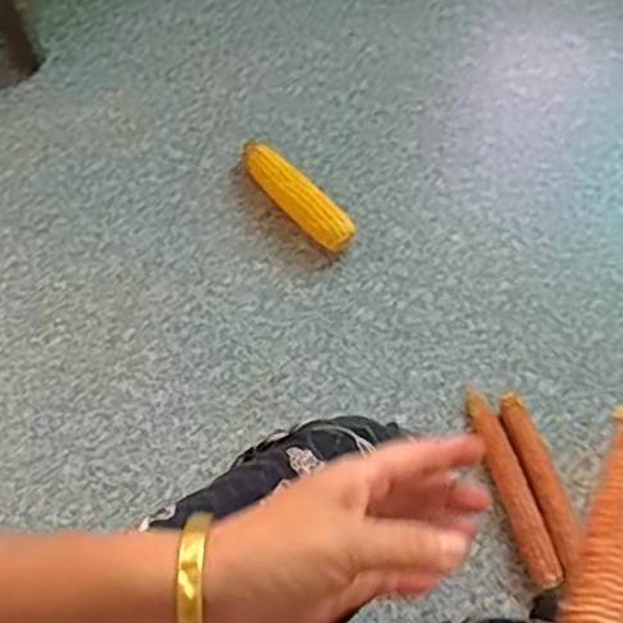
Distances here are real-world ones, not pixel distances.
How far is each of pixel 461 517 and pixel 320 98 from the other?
853mm

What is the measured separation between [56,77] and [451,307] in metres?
0.656

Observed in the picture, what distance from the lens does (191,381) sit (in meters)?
0.941

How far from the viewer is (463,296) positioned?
0.982m

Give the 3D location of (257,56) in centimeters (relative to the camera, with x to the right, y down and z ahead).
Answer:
(-7.8, -37.0, 116.1)

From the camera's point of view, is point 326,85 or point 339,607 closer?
point 339,607

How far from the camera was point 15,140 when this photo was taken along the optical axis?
1.094m

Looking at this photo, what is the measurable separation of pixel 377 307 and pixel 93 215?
40.0 centimetres

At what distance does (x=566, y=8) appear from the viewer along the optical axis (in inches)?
46.59

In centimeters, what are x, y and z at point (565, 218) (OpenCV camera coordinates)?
(33.4, -12.1, 102.6)

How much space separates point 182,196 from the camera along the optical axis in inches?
41.65

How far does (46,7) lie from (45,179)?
30.5cm

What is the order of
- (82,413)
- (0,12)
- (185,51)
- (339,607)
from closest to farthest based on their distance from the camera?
(339,607) → (82,413) → (0,12) → (185,51)

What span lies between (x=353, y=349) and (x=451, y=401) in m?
0.135

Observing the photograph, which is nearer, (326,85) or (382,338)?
(382,338)

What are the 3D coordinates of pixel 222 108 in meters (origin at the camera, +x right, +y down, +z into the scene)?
(-0.125, -0.284, 1.118)

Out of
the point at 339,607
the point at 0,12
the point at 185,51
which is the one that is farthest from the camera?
the point at 185,51

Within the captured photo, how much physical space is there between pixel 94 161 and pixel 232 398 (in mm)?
398

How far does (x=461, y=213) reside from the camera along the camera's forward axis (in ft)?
3.394

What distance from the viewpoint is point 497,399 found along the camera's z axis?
36.02 inches

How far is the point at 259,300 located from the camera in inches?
38.76

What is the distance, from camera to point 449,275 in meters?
0.994

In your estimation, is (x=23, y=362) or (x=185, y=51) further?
(x=185, y=51)
